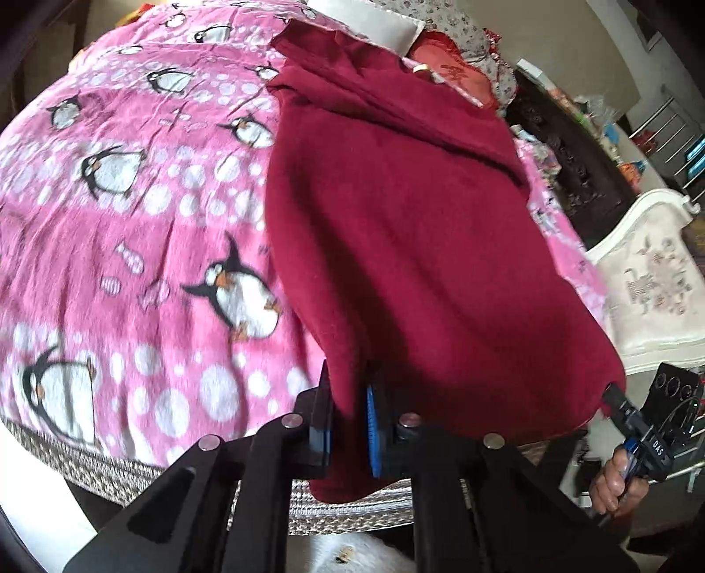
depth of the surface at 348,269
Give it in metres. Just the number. 0.150
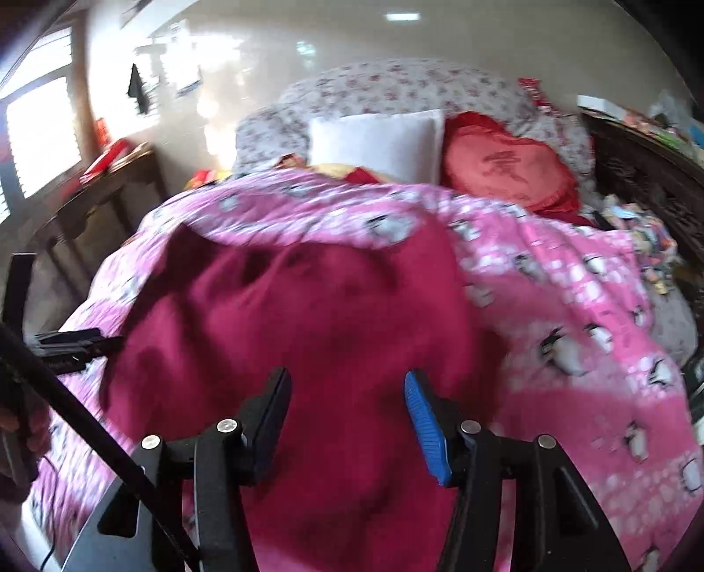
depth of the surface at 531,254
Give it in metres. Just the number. 0.285
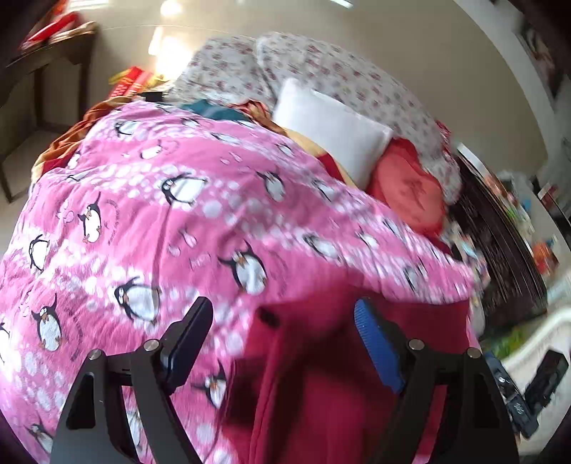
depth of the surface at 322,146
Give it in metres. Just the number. 0.603
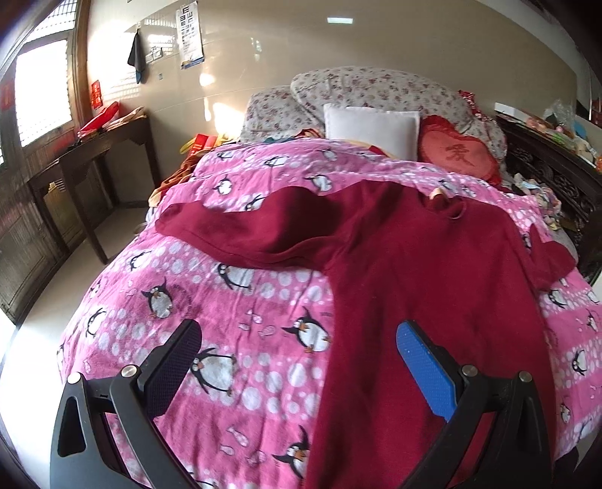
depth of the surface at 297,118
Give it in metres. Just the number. 0.901
